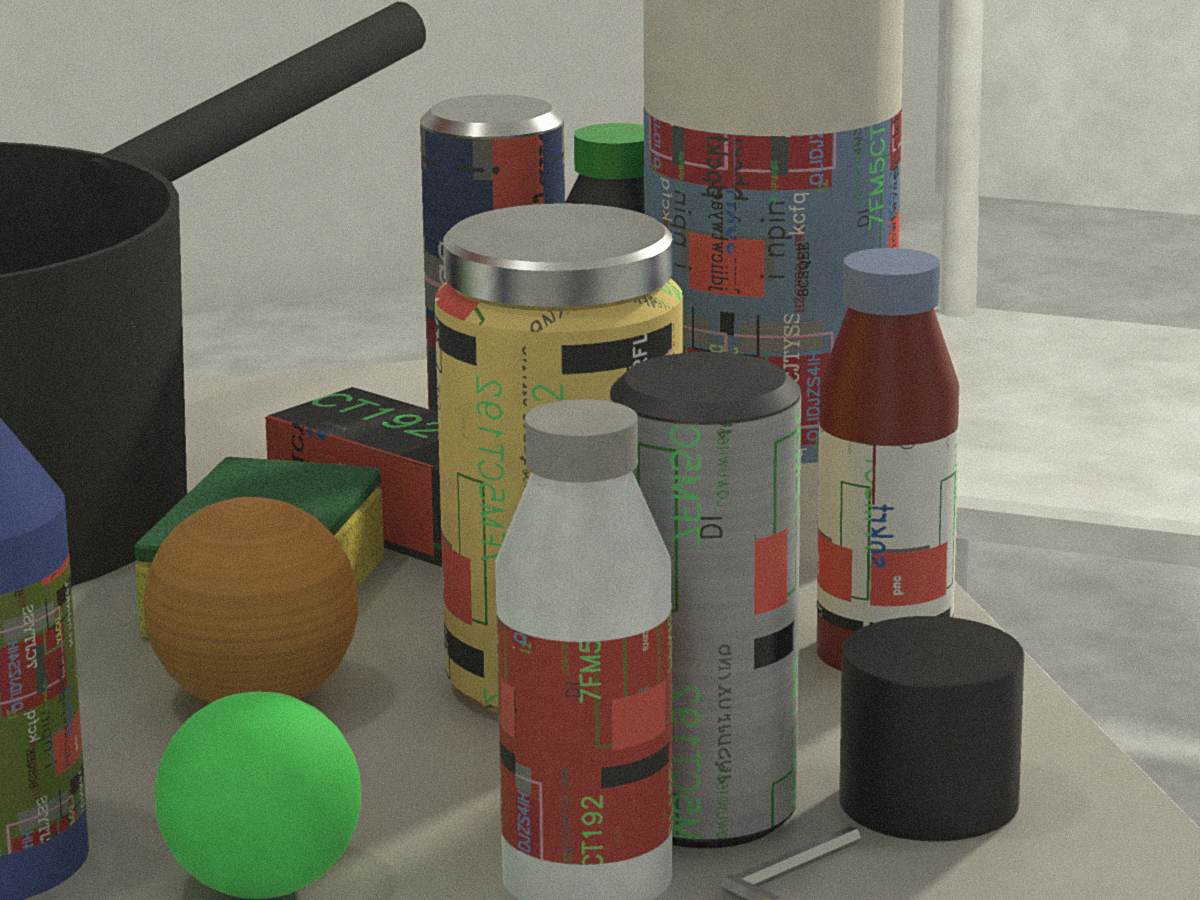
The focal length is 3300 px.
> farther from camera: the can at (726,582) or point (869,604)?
Point (869,604).
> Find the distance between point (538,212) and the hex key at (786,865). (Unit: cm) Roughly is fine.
23 cm.
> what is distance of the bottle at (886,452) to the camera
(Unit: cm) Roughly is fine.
103 cm.
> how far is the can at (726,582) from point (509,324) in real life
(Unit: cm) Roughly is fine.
12 cm.
